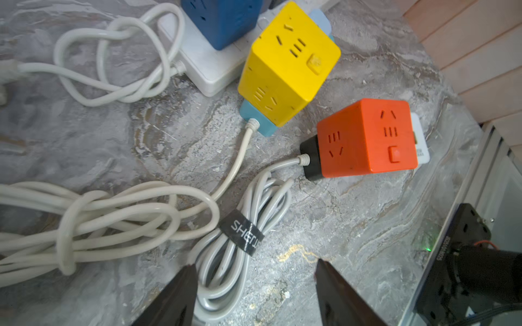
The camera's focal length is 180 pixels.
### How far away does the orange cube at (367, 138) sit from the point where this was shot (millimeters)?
About 147mm

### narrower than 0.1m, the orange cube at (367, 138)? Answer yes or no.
Yes

